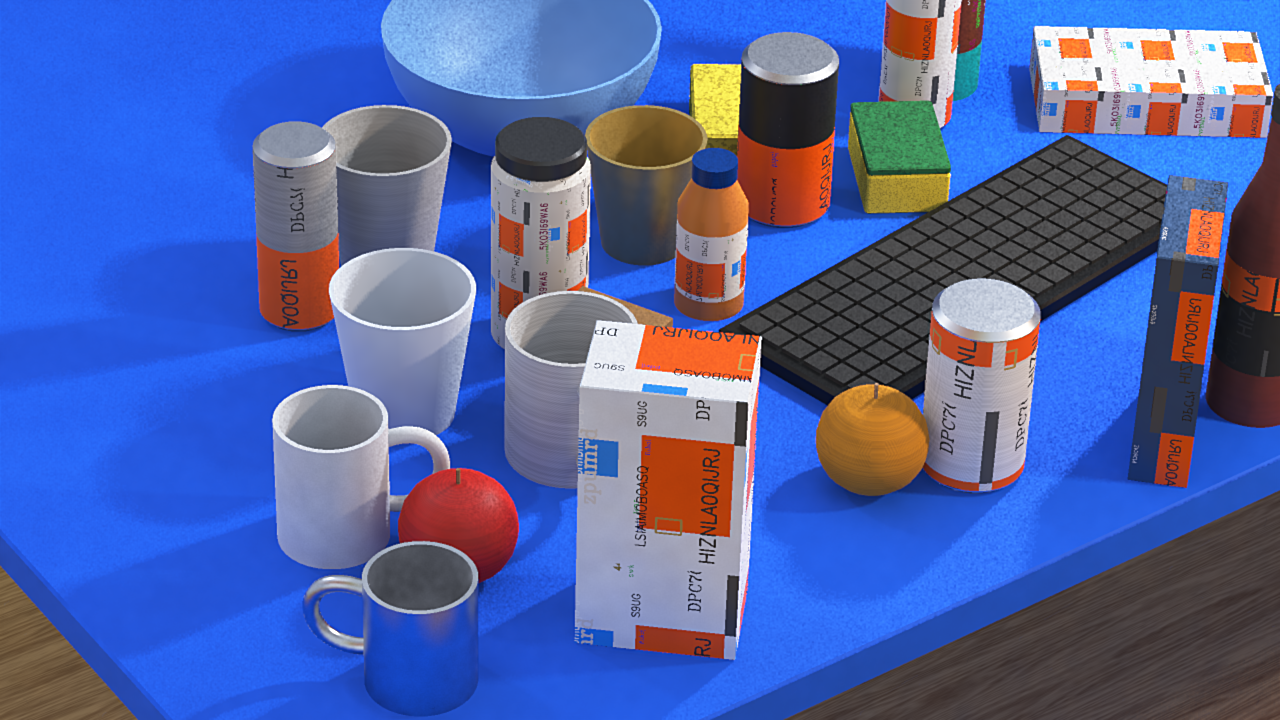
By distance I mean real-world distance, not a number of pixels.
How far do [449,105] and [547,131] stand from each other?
0.20 meters

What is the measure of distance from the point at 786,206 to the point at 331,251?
0.33 m

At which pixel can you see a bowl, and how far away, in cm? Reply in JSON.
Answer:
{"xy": [519, 60], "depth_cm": 260.3}

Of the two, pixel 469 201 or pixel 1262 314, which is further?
pixel 469 201

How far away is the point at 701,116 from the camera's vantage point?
2512mm

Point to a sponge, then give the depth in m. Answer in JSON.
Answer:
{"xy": [898, 156], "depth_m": 2.468}

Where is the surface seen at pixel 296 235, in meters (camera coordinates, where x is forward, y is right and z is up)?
(2.294, -0.221, 0.080)

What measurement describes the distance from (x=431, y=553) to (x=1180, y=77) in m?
0.80

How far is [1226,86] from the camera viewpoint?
2559 mm

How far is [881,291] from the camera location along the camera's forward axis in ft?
7.77

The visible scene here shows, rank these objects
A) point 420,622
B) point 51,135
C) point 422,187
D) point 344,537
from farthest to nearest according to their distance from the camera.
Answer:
1. point 51,135
2. point 422,187
3. point 344,537
4. point 420,622

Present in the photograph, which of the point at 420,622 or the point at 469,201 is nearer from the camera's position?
the point at 420,622

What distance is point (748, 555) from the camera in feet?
6.92

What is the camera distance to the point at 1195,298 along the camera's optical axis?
214.7 centimetres

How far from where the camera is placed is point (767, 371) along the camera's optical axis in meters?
2.32

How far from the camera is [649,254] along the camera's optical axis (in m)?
2.41

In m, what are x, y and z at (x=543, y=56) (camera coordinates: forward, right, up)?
(2.604, -0.070, 0.221)

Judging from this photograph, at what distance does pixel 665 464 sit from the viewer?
2005mm

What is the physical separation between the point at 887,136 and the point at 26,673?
1.10 meters
